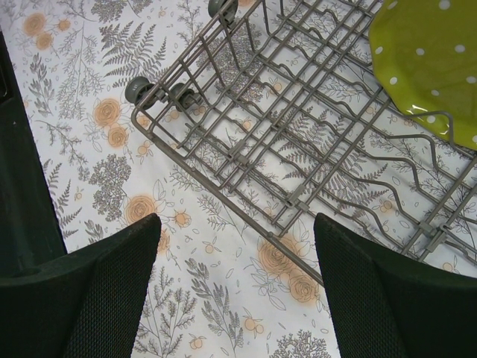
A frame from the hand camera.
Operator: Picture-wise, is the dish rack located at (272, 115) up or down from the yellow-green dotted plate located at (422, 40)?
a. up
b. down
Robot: b
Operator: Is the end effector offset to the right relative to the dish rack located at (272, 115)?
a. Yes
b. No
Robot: b
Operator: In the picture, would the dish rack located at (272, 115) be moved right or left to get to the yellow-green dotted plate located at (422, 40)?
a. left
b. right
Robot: b
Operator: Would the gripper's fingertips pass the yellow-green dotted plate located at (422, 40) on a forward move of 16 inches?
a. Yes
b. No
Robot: a
